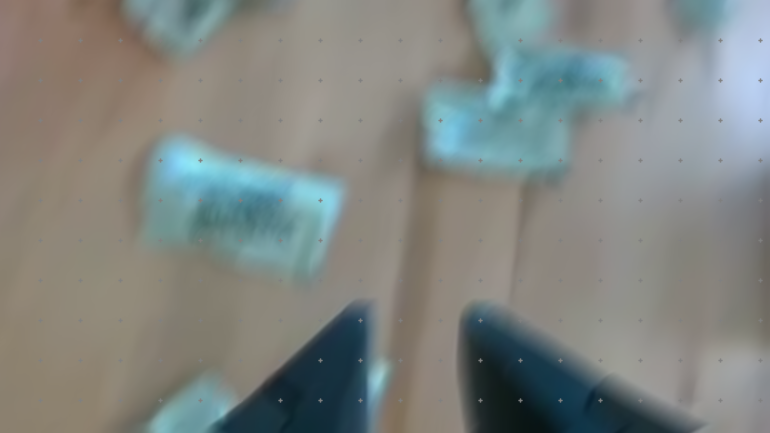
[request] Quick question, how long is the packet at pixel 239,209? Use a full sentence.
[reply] Taking its longest dimension, the packet at pixel 239,209 measures about 2.4 inches.
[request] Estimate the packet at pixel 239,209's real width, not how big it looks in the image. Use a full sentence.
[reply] The physical width of the packet at pixel 239,209 comes out to 1.2 inches.
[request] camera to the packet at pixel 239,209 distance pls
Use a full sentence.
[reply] Relative to the camera, the packet at pixel 239,209 sits at a depth of 7.6 inches.
